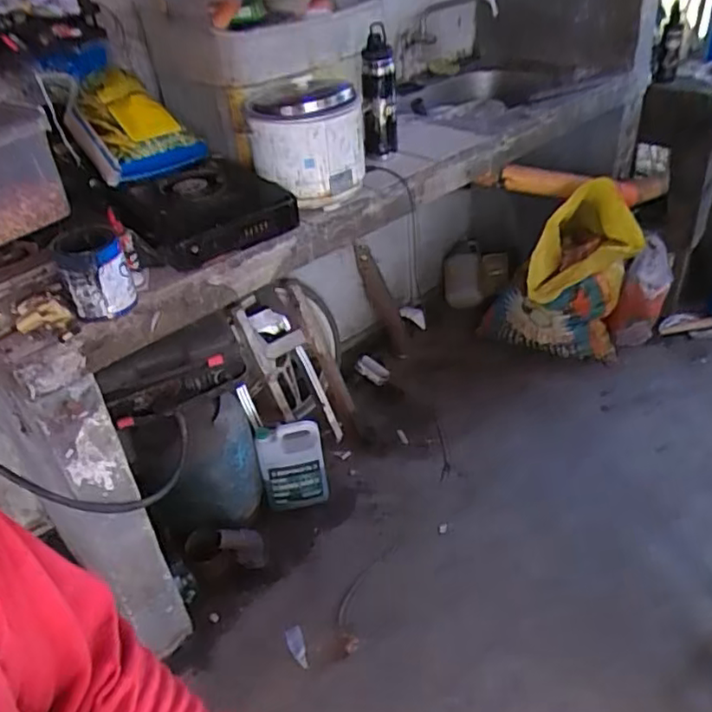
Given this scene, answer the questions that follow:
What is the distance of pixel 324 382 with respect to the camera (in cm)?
205.0

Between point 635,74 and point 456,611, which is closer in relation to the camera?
point 456,611

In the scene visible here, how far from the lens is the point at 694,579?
5.210ft

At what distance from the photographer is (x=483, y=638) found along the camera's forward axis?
1.51 metres

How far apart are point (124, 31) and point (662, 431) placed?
1.81 meters

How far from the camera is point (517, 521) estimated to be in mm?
1796

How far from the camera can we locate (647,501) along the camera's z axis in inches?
69.51

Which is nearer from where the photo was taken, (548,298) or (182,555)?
(182,555)

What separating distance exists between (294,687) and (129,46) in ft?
4.74

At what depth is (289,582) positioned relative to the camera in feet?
5.37

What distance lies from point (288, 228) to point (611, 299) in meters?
1.35

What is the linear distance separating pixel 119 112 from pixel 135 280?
41.0cm

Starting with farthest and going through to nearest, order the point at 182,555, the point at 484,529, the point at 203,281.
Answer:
1. the point at 484,529
2. the point at 182,555
3. the point at 203,281

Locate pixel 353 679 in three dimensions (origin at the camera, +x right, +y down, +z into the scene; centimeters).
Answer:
(-0.5, 73.5, 146.9)

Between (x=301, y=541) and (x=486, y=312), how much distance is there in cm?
104.8

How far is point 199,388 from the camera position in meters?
1.42

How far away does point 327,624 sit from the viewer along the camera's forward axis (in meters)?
1.57

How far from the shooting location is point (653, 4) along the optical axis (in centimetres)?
207.3

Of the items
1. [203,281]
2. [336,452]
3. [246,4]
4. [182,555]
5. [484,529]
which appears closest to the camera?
[203,281]

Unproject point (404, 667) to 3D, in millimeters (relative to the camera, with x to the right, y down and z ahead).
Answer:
(111, 707, 1468)

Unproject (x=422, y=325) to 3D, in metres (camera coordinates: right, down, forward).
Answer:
(0.252, -0.117, 2.459)

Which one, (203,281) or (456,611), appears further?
(456,611)

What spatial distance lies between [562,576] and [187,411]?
1.03 m
